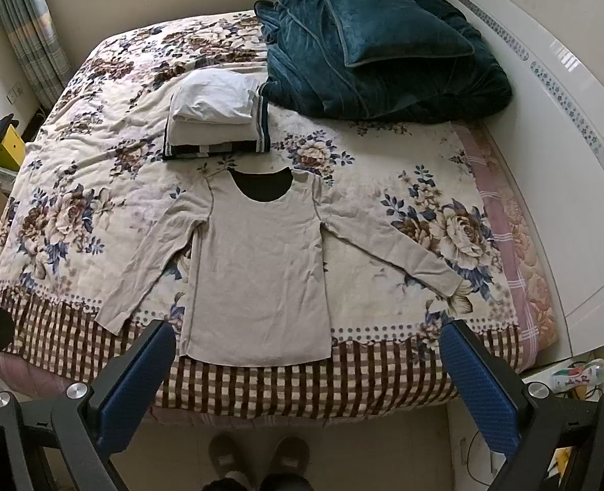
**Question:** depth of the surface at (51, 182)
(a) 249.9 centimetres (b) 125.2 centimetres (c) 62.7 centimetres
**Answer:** (c)

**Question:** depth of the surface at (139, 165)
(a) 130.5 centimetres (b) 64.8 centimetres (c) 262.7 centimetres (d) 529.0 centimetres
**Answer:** (b)

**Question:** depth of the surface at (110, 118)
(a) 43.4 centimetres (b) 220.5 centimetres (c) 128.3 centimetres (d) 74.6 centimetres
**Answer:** (d)

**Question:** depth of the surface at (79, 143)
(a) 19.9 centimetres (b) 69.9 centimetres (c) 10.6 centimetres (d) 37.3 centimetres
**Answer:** (b)

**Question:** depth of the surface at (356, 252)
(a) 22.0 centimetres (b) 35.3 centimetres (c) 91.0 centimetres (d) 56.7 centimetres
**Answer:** (d)

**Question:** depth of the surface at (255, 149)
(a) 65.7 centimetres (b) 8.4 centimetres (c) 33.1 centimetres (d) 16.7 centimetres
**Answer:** (a)

